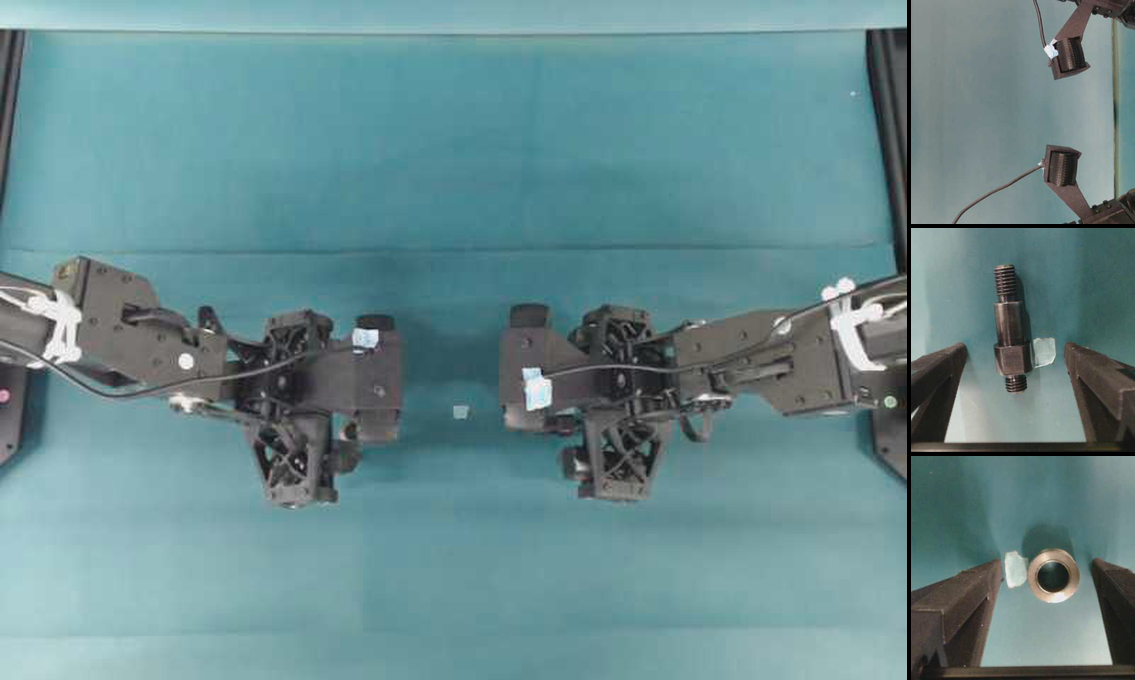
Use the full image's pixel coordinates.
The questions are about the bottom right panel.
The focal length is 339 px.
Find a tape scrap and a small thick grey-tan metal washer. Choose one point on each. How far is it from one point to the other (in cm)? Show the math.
Tape scrap: pixel (1015, 568), depth: about 16.9 cm
Small thick grey-tan metal washer: pixel (1053, 576), depth: about 17.1 cm
Difference in the image plane: about 2.0 cm
Depth difference = 17.1 - 16.9 = 0.2 cm
Total distance = sqrt(difference in the image plane^2 + depth difference^2) = sqrt(2.0^2 + 0.2^2) = 2.0 cm
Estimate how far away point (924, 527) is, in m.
0.164
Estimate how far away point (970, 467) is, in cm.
15.9
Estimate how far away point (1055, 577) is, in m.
0.171
